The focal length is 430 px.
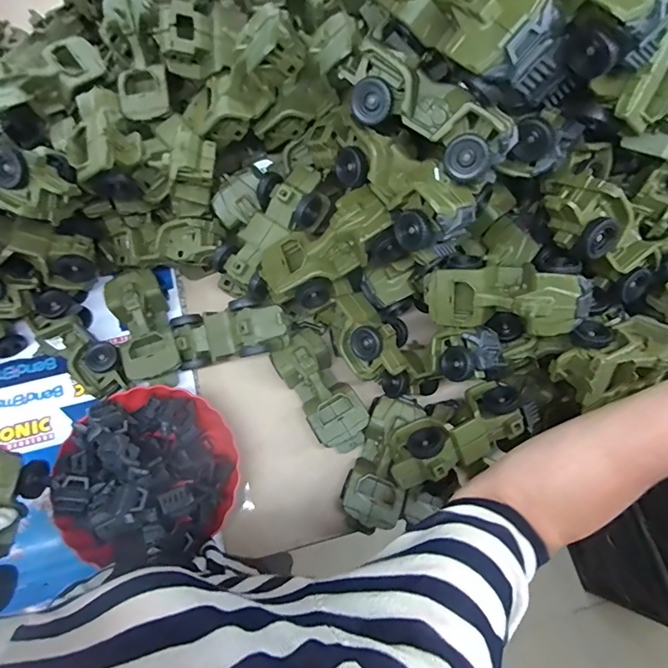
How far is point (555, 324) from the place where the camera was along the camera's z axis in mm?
512

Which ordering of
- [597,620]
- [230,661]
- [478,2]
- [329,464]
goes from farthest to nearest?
[597,620]
[329,464]
[478,2]
[230,661]

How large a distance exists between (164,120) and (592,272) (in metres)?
0.617

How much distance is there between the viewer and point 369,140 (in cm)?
48.1

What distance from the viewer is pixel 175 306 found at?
71.4 cm

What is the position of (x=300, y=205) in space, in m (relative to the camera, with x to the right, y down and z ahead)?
(-0.044, -0.167, 0.560)

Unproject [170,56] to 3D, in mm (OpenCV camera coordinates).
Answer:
(-202, -344, 536)

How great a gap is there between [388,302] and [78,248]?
17.15 inches

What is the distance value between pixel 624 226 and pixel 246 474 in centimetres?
59.1

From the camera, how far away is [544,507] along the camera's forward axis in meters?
0.328

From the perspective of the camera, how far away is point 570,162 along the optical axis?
51.8 centimetres

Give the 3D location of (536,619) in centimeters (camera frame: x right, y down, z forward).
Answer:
(60.7, 85.5, 129.5)

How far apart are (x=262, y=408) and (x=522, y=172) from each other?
1.583 feet

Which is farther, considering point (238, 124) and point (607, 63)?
point (238, 124)

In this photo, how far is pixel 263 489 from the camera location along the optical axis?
0.659 meters

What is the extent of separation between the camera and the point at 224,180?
60.4 centimetres

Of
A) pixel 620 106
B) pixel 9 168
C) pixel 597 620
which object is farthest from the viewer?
pixel 597 620

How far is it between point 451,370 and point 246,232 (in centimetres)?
32.9

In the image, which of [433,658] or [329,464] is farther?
[329,464]

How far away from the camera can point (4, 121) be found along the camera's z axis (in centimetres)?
61.1

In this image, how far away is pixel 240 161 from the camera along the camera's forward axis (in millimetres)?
677

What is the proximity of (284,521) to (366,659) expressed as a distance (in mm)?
451

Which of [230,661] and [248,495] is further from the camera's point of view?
[248,495]
